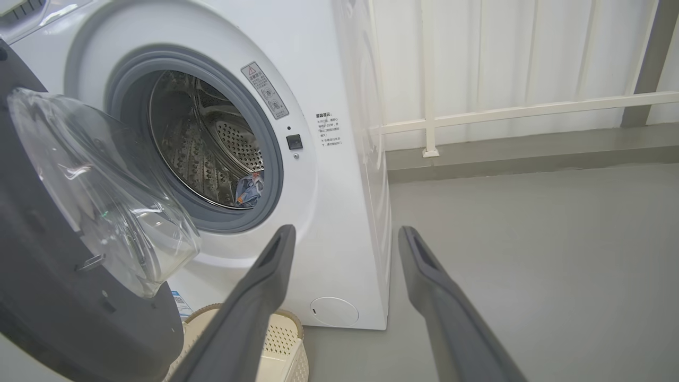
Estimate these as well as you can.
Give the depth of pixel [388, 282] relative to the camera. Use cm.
approximately 63.7 centimetres
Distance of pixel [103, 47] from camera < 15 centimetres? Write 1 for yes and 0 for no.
0
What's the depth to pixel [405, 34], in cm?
approximately 108.3 centimetres
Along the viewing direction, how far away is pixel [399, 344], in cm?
approximately 57.8 centimetres
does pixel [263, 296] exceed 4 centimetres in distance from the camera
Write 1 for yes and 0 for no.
1
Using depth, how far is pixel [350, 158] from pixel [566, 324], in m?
approximately 0.590 metres
